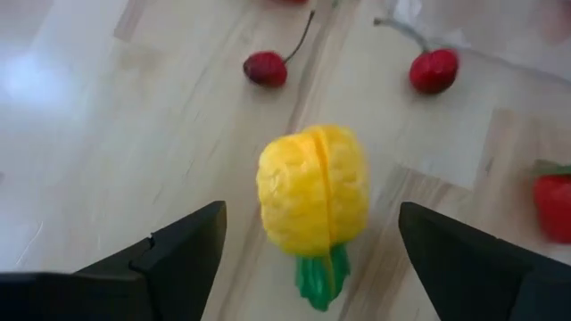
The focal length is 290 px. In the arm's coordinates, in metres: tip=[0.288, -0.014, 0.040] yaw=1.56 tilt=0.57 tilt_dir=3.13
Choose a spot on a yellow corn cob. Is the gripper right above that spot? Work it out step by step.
Yellow corn cob: pixel (313, 189)
Where the gripper would land: (314, 216)
Error right in the picture ≈ -0.001 m
Error up in the picture ≈ 0.010 m
Picture right, in the arm's axes = (cos(yaw), sin(yaw)) = (cos(1.56), sin(1.56)) = (0.011, 1.000)
Picture up, in the arm's axes = (-sin(yaw), cos(yaw)) = (-1.000, 0.011)
Move = error right * picture right + error up * picture up = -0.001 * (0.011, 1.000) + 0.010 * (-1.000, 0.011) = (-0.010, -0.001) m
New position = tip + move = (0.288, -0.014) + (-0.010, -0.001) = (0.278, -0.015) m
Distance to move = sqrt((-0.010)^2 + (-0.001)^2) = 0.010 m
Lined up (within 0.02 m)? 0.010 < 0.02, so yes
